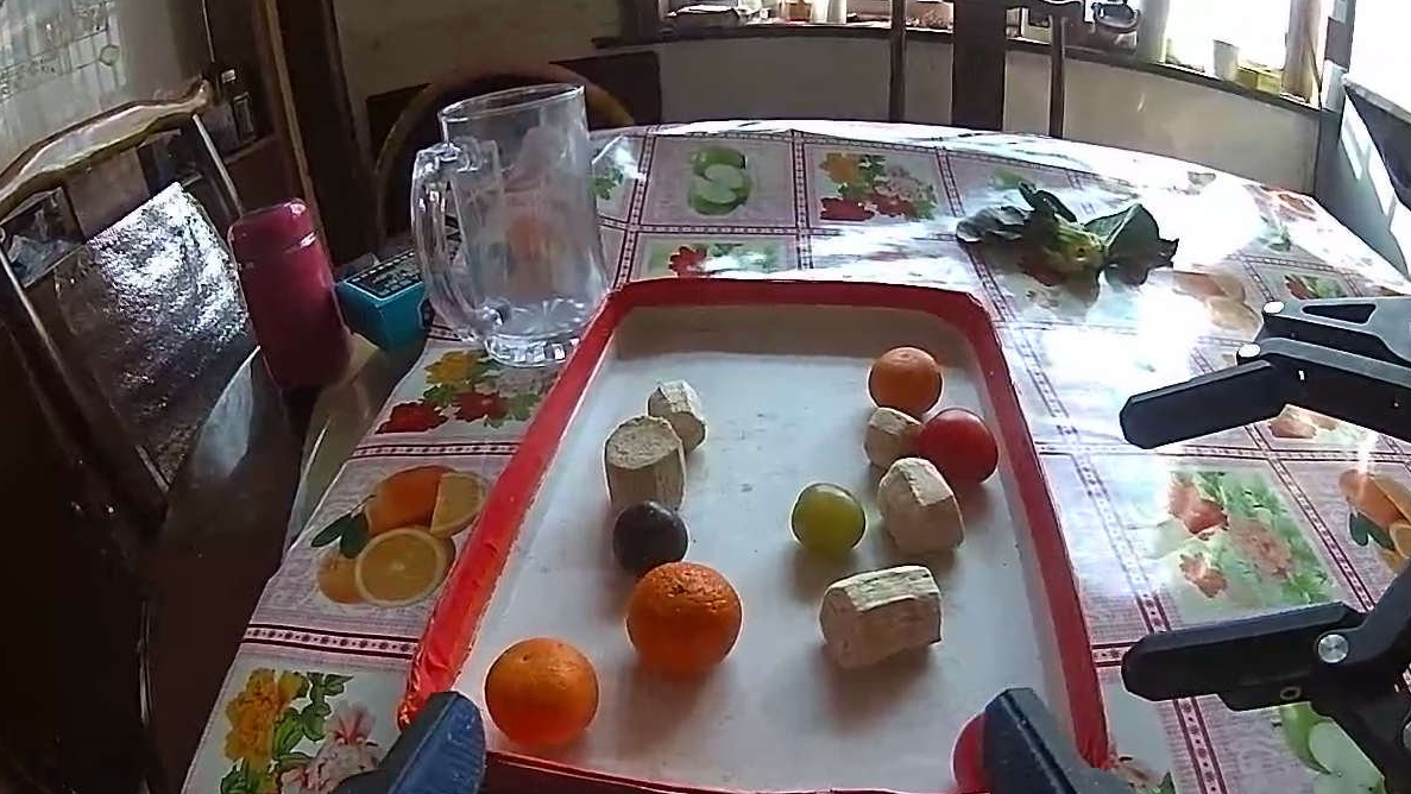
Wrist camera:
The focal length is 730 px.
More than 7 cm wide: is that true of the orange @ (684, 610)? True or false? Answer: False
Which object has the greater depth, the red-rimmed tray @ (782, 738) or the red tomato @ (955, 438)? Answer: The red tomato
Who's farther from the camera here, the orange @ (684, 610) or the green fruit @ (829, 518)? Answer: The green fruit
